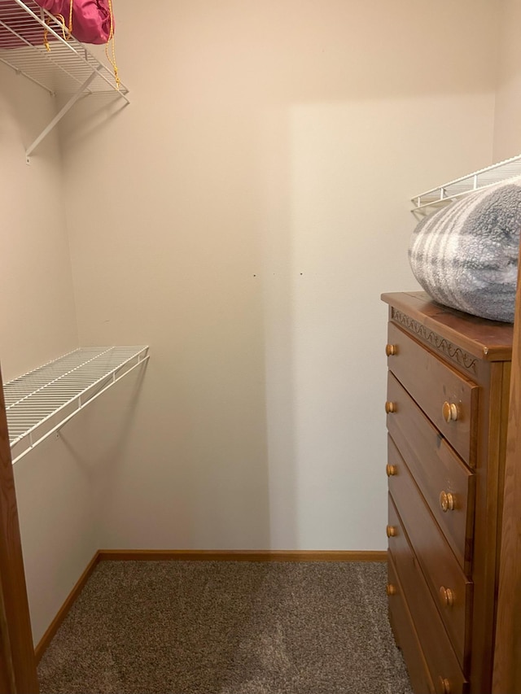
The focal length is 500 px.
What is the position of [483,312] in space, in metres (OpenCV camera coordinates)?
(0.39, -0.06, 0.87)

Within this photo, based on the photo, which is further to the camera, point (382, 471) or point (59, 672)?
point (382, 471)

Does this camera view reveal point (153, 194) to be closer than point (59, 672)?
No

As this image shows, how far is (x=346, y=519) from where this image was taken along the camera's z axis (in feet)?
6.50

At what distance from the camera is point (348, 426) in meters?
1.92

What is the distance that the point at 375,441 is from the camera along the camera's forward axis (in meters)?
1.92

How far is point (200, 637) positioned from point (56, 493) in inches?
26.6

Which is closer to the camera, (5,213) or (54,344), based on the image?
(5,213)

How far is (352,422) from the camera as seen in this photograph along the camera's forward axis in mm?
1912

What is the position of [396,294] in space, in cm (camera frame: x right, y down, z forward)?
(37, -14, 136)

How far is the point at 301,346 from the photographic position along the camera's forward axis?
1867 millimetres

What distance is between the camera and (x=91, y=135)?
1.77 meters

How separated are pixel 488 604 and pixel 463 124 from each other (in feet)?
4.89

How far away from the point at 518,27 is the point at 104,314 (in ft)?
5.37

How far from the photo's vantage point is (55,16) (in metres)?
1.21

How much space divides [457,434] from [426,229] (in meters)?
0.46

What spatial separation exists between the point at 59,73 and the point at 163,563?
182 cm

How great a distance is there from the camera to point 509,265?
31.9 inches

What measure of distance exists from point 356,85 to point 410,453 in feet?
4.04

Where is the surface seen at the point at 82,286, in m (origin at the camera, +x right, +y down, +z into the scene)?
(-0.67, -0.23, 1.88)

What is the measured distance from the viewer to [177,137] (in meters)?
1.75
